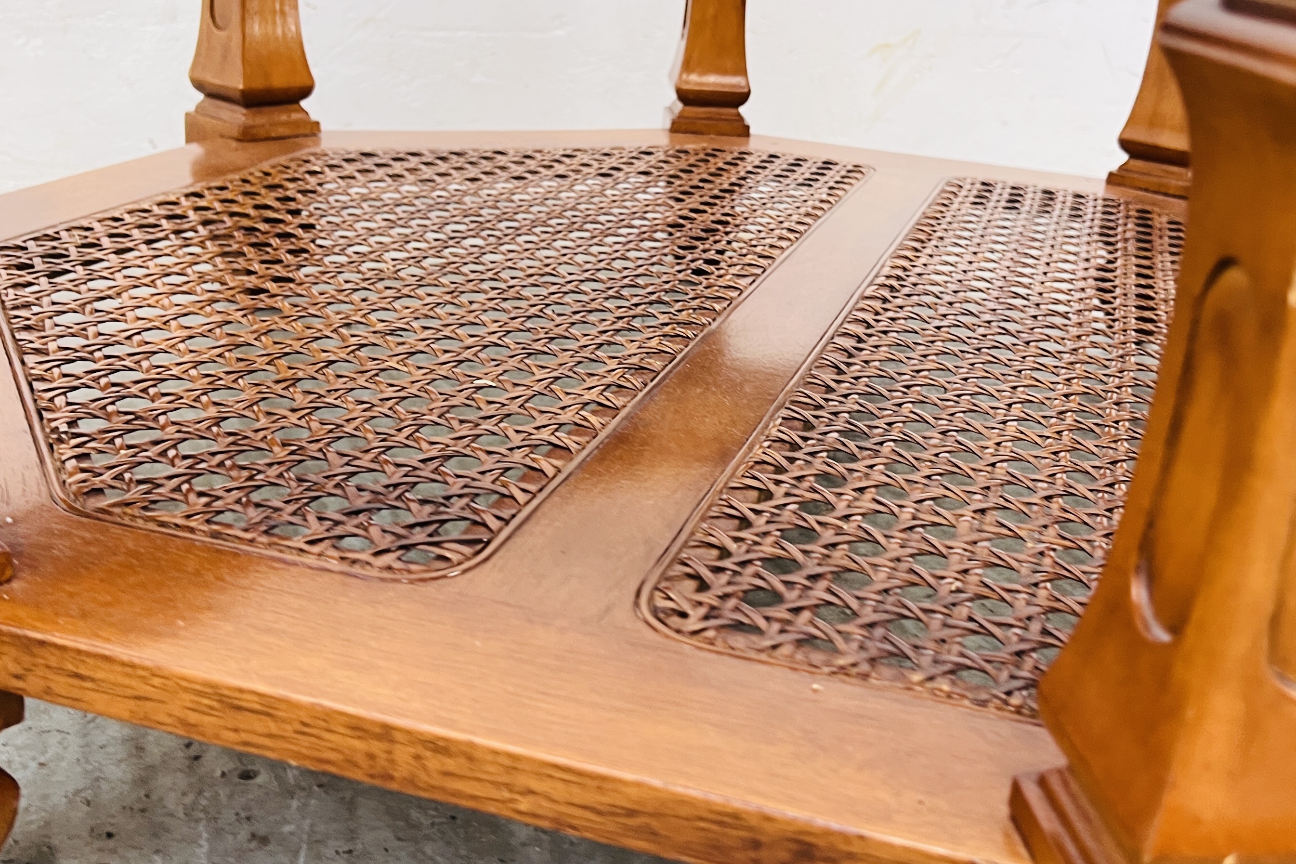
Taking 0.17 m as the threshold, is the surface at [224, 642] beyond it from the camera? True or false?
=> true
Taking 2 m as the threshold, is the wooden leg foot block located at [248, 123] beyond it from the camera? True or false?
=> false
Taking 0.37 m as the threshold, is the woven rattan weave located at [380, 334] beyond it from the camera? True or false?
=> true
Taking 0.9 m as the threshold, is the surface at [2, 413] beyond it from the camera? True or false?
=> false
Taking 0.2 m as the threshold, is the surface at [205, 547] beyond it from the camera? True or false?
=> true
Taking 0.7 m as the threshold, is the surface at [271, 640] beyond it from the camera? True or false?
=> false
